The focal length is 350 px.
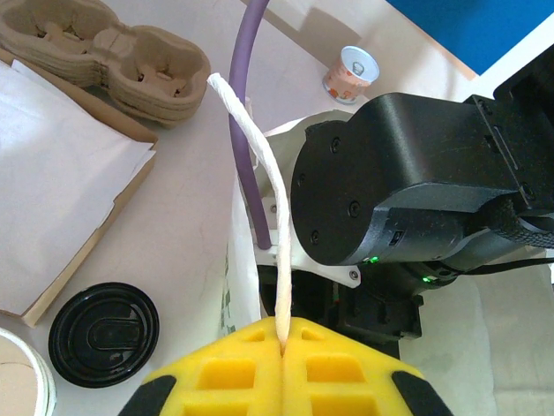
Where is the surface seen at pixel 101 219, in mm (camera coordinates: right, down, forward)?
(-169, 11, 333)

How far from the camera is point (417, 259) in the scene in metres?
0.15

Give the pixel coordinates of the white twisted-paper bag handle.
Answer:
(278,185)

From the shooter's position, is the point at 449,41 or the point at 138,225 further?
the point at 449,41

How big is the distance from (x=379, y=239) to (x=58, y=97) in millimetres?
386

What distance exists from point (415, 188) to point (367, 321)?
132 millimetres

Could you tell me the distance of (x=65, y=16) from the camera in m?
0.40

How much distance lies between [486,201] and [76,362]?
331 mm

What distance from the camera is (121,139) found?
384 millimetres

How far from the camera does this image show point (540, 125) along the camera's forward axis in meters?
0.14

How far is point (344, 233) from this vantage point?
130 millimetres

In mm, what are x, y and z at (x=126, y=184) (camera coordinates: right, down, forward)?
(-148, -23, 340)

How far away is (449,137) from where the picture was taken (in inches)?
4.60

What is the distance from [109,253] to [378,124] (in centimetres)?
32.9

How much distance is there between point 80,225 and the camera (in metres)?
0.33

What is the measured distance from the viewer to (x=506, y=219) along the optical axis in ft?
0.41

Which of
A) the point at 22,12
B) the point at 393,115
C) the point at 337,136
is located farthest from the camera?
the point at 22,12

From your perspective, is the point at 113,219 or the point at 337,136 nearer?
the point at 337,136
